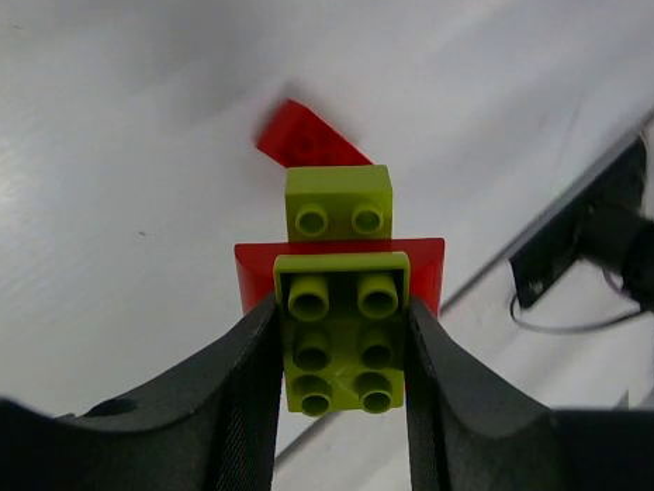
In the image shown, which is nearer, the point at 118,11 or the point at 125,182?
the point at 118,11

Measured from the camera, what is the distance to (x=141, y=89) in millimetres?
253

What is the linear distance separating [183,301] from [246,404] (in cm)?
22.6

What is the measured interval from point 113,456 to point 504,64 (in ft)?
1.260

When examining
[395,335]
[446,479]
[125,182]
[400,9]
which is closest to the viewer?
[446,479]

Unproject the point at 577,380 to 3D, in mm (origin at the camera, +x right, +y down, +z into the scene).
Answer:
(334, 180, 711)

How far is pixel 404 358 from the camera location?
0.454ft

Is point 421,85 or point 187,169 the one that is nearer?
point 187,169

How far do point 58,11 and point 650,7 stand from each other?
1.505 feet

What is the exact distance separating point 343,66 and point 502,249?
24.3cm

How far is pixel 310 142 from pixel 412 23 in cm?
10.1

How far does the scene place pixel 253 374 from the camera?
4.06 inches

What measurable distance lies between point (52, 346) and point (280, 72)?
17.9 cm

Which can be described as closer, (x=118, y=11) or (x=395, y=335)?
(x=395, y=335)

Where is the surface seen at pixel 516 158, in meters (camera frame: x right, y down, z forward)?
(0.152, -0.070, 0.428)

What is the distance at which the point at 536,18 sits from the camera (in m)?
0.375

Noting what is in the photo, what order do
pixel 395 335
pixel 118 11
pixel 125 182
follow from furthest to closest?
pixel 125 182
pixel 118 11
pixel 395 335

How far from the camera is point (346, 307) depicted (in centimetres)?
13.9

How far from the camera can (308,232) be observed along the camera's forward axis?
0.161m

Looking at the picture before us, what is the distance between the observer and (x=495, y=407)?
74 millimetres

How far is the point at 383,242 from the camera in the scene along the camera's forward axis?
16.1 cm

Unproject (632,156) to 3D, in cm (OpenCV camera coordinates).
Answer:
(30.0, -8.7, 51.7)

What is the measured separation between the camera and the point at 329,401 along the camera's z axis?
0.146m
